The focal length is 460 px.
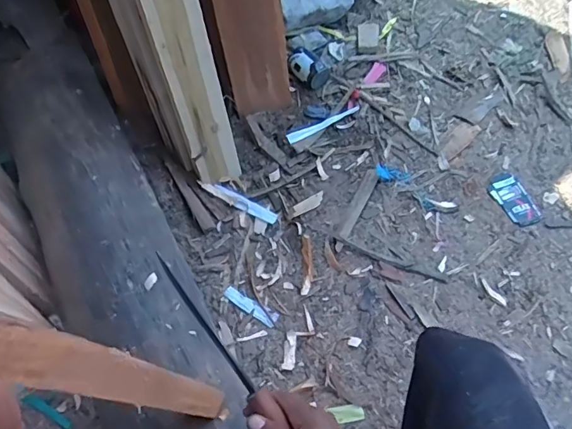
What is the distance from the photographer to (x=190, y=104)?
784 mm

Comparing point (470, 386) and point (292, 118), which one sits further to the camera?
point (292, 118)

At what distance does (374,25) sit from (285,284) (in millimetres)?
697

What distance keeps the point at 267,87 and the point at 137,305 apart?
1.641ft

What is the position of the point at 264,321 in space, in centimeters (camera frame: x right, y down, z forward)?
(-3.6, 18.4, 79.8)

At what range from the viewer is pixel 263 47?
0.88 m

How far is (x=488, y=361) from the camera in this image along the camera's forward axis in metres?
0.46

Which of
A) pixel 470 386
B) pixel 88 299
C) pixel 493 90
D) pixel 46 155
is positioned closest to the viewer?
pixel 470 386

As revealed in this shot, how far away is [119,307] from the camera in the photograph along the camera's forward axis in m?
0.70

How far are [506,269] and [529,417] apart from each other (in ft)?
1.47

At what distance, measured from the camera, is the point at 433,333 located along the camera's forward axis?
517 millimetres

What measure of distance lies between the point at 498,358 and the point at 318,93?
0.72m

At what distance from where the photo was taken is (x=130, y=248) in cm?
73.1

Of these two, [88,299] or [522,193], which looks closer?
[88,299]

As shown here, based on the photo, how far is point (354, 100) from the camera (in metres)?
1.00

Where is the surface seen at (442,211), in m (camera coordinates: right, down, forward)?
(0.310, -0.006, 0.904)

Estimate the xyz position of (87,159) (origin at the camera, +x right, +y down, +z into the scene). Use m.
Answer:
(-0.340, -0.095, 0.812)

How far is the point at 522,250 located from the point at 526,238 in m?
0.03

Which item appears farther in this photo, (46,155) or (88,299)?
(46,155)

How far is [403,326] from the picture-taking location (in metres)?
0.81

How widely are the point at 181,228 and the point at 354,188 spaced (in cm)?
34.4

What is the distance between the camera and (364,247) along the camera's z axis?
86.1 centimetres

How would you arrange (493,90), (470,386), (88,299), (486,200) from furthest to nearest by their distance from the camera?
(493,90) > (486,200) > (88,299) > (470,386)
